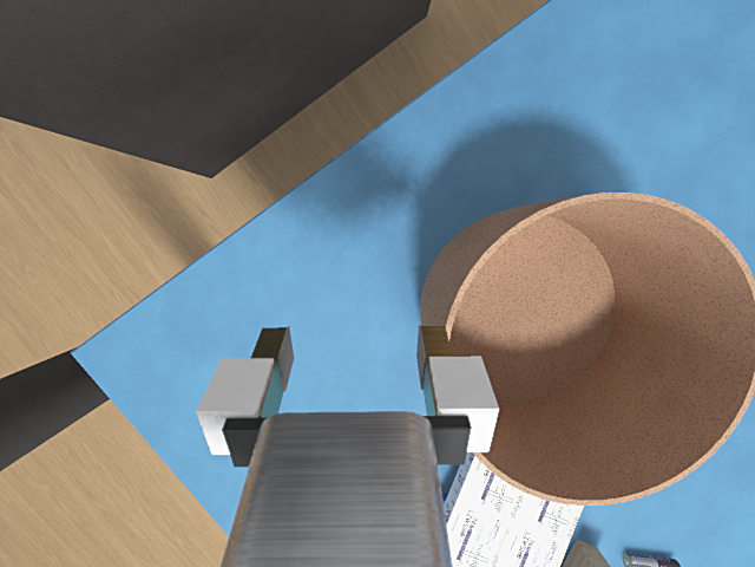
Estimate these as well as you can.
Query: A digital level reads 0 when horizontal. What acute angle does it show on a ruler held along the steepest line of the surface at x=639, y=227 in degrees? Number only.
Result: 89
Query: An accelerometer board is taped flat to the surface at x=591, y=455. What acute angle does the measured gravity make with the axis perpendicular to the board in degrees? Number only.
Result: 89
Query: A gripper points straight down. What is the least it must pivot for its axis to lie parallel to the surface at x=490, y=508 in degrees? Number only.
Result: 81
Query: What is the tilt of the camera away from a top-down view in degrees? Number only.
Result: 8
